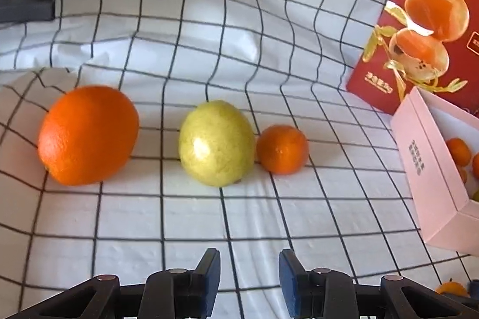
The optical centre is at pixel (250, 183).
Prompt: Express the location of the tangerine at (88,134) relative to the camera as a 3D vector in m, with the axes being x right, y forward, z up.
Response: (-0.104, 0.195, 0.028)

